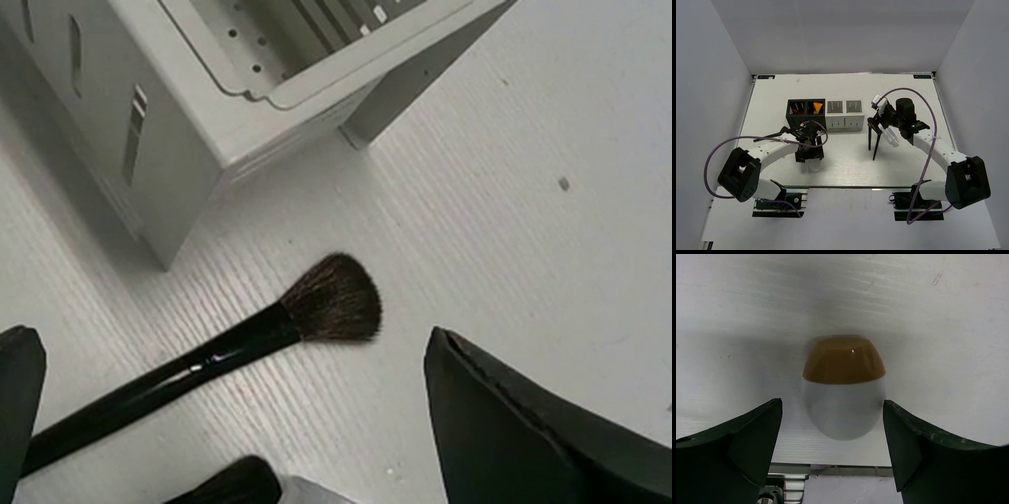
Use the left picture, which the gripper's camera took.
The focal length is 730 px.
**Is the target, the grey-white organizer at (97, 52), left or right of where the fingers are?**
Left.

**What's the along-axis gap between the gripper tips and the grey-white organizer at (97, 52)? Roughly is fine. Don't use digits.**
Eighty-nine millimetres.

